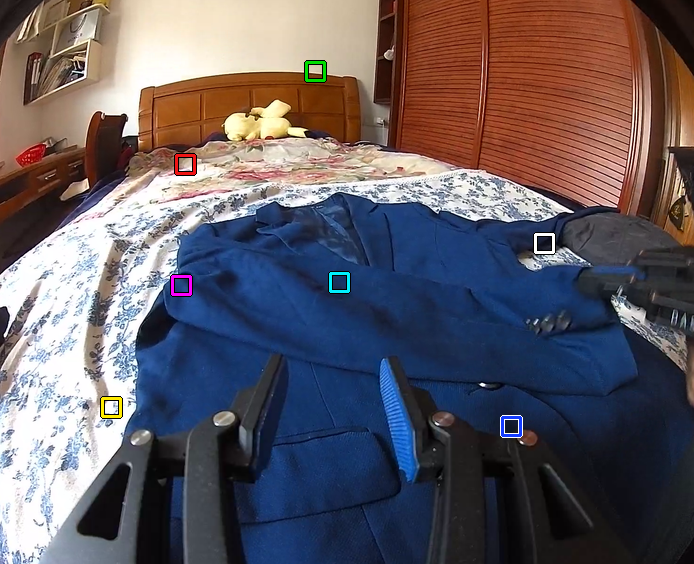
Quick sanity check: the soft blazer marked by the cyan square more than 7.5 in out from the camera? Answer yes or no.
Yes

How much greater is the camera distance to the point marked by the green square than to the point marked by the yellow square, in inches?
About 56.1 in

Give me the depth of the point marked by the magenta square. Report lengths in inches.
About 9.3 in

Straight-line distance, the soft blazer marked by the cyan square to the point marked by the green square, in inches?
About 76.1 in

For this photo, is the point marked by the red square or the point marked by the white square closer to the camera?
The point marked by the white square

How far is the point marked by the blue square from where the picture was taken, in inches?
About 5.2 in

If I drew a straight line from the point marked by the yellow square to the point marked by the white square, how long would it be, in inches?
About 25.3 in

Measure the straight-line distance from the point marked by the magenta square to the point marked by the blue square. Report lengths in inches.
About 11.2 in

